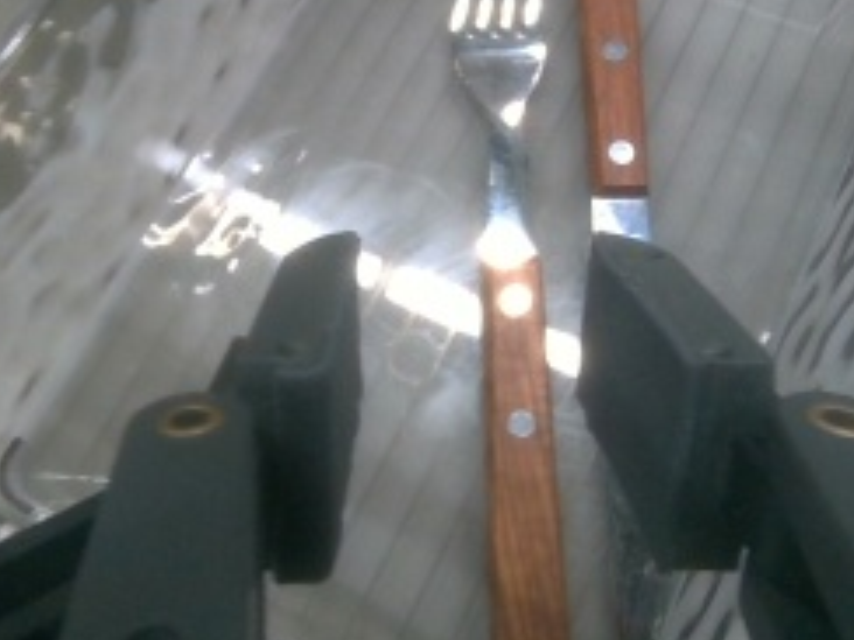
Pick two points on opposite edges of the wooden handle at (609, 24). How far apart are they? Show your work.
True span ≈ 1.4 cm
Edges: (582, 26), (638, 22)
Apparent span = √((638 − 582)² + (26 − 22)²) = 56 px
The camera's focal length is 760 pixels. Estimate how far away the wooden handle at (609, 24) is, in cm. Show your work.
Distance = focal length × true span / apparent span = 760 × 1.4 / 56 = 19.0 cm
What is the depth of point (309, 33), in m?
0.209
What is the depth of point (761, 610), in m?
0.069
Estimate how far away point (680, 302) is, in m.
0.080
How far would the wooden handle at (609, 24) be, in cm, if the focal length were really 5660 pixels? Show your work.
Distance = focal length × true span / apparent span = 5660 × 1.4 / 56 = 141.5 cm
